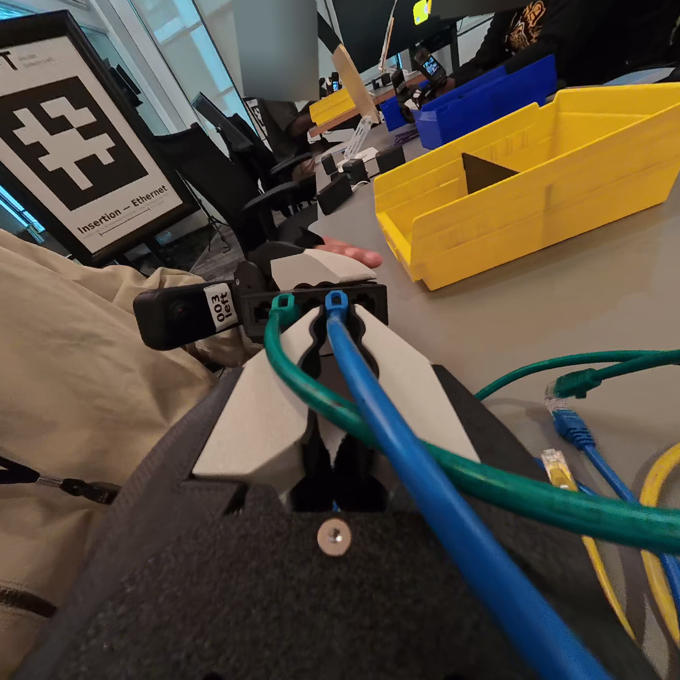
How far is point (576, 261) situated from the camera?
0.997 ft

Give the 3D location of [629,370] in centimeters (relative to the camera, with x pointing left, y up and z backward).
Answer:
(-15.6, -1.7, -15.4)

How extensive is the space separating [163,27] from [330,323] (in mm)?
5857

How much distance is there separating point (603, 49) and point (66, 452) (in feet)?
4.935

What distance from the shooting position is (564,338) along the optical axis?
24.7cm

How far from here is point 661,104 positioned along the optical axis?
0.955ft

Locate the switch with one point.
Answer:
(371, 301)

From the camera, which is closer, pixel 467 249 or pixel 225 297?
pixel 225 297

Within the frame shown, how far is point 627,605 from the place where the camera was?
0.137m

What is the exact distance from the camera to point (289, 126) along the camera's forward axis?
1928 mm

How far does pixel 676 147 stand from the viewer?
27.2 centimetres

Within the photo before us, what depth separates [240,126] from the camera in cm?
204.5

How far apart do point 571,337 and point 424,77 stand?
121.7 centimetres

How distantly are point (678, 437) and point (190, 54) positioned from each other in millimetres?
5835

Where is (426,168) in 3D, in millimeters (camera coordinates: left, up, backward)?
(-133, 265, -442)

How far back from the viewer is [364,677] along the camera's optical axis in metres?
0.036

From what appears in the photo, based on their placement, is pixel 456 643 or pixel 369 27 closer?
pixel 456 643

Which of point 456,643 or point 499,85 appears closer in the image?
point 456,643
